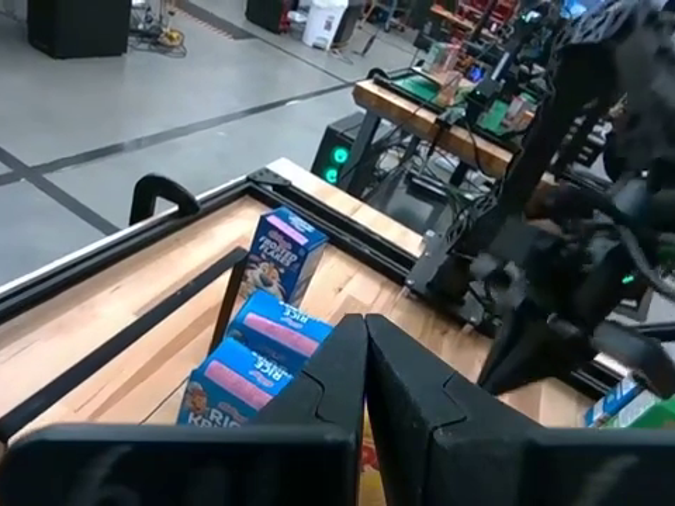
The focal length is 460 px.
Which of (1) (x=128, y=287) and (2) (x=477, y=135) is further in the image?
(2) (x=477, y=135)

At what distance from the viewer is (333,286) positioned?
664 millimetres

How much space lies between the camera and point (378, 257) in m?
0.738

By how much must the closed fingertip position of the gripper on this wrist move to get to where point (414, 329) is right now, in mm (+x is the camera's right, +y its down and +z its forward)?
(101, 89, 539)

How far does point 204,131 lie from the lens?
2.872 m

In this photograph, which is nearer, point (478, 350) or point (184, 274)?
point (184, 274)

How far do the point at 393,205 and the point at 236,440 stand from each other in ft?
8.965

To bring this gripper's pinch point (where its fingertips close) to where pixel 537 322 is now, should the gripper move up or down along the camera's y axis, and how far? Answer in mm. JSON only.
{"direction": "down", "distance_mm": 32}

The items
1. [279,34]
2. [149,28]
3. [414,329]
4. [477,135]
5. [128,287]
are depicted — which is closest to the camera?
[128,287]

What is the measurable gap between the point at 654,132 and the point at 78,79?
3256 millimetres

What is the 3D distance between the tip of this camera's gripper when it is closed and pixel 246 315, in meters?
0.224

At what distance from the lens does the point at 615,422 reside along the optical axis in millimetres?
557

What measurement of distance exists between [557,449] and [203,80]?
3887mm

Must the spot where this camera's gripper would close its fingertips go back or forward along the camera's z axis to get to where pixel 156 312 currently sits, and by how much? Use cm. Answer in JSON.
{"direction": "forward", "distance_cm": 17.0}

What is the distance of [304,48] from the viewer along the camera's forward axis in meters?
5.276

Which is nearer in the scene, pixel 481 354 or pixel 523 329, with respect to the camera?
pixel 523 329

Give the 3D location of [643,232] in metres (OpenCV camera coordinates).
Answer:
(0.214, -0.014, 0.323)

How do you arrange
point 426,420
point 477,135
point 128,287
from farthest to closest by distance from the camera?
point 477,135, point 128,287, point 426,420

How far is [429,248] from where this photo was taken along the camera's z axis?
78.0 cm

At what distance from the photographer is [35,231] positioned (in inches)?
67.16

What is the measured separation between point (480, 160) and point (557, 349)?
4.420 feet

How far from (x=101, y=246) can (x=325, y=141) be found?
189.3cm

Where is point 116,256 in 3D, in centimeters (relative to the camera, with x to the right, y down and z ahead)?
(-26.6, 0.4, 53.9)

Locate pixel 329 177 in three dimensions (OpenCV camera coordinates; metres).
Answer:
(-0.043, -0.391, 2.383)

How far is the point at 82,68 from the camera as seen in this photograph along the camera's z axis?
295.7cm

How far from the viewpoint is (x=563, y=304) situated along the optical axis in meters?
0.338

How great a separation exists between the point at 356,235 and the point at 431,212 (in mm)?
2100
